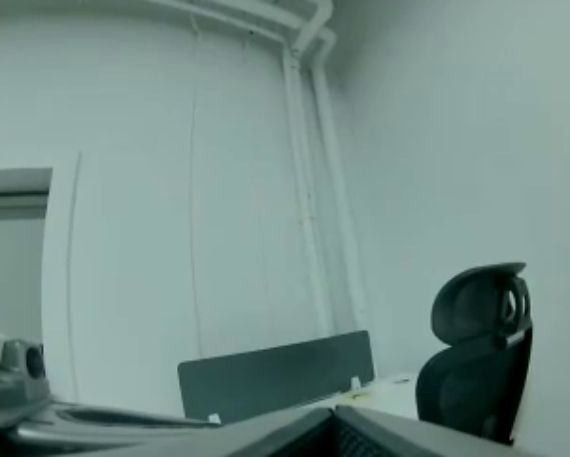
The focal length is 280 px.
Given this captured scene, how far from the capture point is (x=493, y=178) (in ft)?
3.00

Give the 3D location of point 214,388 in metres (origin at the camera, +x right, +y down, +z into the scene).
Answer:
(-0.257, 0.533, 0.889)

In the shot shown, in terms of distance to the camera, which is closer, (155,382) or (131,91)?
(155,382)

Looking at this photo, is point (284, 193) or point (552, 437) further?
point (284, 193)

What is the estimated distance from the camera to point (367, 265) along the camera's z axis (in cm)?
144.5

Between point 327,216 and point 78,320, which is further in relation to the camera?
point 327,216

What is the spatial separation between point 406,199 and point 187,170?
100.2 cm

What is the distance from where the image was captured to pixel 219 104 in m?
1.46

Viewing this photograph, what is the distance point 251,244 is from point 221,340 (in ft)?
1.40

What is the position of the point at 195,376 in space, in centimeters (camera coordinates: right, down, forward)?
(-31.5, 48.4, 88.0)

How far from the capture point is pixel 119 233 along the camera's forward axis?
3.491ft

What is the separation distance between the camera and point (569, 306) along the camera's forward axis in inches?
24.60

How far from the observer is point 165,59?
4.676 ft

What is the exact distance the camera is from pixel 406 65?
132.4 cm

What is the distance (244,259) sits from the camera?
1.23 metres

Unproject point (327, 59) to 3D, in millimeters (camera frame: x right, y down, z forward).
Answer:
(267, -1213, 1929)

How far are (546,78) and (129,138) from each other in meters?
1.65

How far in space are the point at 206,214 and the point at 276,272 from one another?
39.0 centimetres

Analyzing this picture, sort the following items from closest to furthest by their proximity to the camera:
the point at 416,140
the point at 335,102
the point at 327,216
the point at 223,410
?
the point at 223,410
the point at 416,140
the point at 327,216
the point at 335,102

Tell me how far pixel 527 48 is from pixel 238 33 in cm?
160.6

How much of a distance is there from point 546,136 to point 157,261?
58.47 inches

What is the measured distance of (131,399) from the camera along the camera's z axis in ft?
2.83

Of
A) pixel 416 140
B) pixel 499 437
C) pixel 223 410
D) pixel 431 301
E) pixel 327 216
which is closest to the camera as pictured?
pixel 499 437
